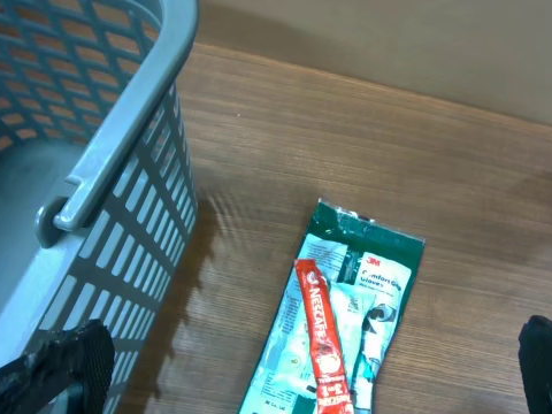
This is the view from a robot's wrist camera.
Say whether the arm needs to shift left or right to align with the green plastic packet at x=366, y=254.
right
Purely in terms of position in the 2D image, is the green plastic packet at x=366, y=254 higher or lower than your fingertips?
higher
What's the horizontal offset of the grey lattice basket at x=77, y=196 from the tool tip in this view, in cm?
10.0 centimeters to the left
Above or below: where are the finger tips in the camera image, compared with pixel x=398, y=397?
above
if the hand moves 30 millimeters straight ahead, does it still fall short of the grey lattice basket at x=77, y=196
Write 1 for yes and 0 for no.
1
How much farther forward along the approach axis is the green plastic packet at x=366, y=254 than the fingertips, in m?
around 0.295 meters
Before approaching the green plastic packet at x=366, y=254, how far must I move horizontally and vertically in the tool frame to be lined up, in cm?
4.6 centimeters to the right, 16.7 centimeters down
